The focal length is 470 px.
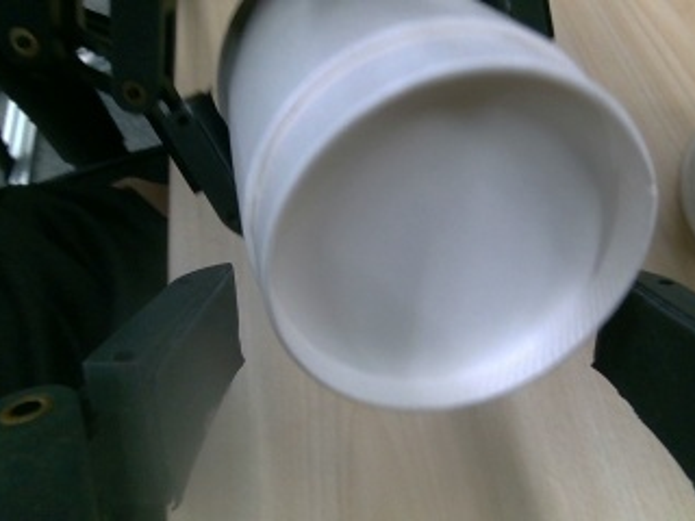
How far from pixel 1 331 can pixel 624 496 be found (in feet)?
0.850

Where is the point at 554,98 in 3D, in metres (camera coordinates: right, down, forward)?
(0.028, -0.022, 0.062)

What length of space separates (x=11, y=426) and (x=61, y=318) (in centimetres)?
19.9

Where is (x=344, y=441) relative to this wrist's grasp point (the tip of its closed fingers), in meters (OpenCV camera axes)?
(-0.016, 0.055, 0.047)

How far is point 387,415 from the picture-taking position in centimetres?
15.9

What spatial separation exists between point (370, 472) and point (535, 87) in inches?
5.18

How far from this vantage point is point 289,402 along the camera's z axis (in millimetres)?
168

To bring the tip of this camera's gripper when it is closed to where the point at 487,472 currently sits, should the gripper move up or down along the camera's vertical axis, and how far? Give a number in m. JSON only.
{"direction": "down", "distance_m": 0.060}

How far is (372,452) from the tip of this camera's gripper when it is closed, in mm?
72

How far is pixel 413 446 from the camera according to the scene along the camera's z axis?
154 millimetres

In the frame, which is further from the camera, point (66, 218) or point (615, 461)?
point (66, 218)

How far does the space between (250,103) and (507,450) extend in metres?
0.128

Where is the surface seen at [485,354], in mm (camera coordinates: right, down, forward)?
(25, 17, 84)

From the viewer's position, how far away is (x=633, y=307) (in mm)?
77

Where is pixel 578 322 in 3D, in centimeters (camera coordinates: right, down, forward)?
(4.1, 1.1, 8.1)

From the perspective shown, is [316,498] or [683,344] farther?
[316,498]

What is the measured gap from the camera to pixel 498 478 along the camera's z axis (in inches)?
5.69

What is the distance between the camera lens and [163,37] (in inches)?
4.07

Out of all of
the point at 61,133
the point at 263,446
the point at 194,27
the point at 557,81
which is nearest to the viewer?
the point at 557,81

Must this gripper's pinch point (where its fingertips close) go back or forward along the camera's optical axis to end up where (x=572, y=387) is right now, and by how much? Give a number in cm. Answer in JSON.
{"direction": "forward", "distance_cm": 3.9}

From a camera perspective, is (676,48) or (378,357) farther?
(676,48)

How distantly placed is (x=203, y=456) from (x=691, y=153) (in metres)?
0.206

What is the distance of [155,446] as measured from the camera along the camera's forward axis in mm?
62

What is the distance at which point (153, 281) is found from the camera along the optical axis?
0.880 ft

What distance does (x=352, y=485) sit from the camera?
0.153 metres

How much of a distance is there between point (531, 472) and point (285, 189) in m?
0.128

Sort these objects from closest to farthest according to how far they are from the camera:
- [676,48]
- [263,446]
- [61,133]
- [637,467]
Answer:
1. [637,467]
2. [263,446]
3. [676,48]
4. [61,133]
